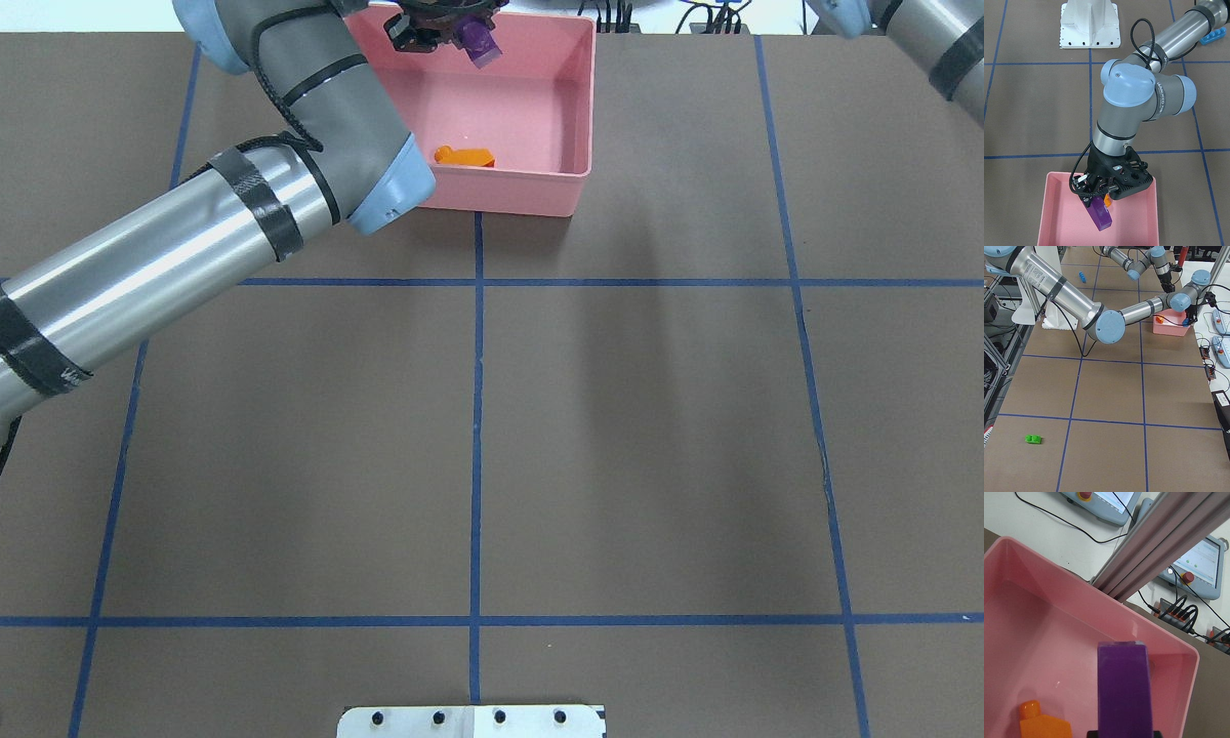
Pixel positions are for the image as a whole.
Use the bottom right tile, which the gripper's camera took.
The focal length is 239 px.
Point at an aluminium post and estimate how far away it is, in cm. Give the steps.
Pixel: (1169, 538)
Opposite edges: (1151, 506), (1186, 551)
Size in the image = √((1186 − 1151)² + (551 − 506)²) = 57 px
Real size ≈ 6.4 cm
Depth = focal length × real size ÷ size in the image = 239 × 6.4 ÷ 57 = 26.8 cm
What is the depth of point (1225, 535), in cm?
83.7
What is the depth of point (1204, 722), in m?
0.448
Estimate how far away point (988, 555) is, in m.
0.286
